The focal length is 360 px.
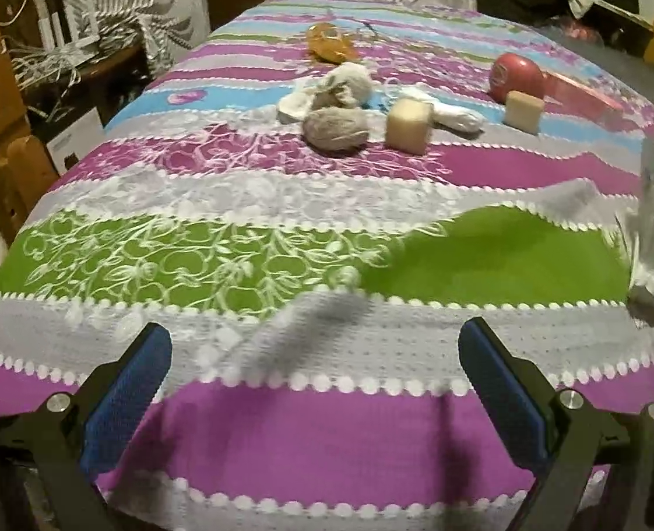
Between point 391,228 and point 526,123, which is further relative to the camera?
point 526,123

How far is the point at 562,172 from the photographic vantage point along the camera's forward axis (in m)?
0.24

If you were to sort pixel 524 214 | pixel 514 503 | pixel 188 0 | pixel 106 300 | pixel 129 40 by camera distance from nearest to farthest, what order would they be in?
pixel 514 503
pixel 106 300
pixel 524 214
pixel 129 40
pixel 188 0

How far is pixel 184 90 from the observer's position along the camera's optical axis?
0.34 metres

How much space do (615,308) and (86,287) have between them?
0.893ft

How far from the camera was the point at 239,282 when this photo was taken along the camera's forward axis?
15.7cm

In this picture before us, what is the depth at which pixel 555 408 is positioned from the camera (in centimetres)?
6.6

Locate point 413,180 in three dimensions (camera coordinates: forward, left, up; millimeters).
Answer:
(224, -57, 55)

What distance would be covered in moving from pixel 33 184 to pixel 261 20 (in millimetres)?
611

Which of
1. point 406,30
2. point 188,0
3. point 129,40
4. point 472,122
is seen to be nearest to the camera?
point 472,122

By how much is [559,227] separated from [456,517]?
0.17 meters

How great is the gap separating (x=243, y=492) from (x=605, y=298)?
0.636 ft

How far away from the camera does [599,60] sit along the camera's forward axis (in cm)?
75.9

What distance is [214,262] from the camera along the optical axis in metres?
0.17

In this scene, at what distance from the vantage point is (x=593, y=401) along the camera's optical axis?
118mm

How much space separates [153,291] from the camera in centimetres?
14.8

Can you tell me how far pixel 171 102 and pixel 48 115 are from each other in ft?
2.54

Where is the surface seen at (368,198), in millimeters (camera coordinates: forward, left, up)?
(207, -24, 39)

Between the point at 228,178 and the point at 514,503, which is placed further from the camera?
the point at 228,178

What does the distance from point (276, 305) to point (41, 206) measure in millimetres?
214

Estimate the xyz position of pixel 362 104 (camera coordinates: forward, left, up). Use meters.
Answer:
(0.299, -0.033, 0.145)

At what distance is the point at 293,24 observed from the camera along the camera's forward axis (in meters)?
0.61

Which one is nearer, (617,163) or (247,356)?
(247,356)
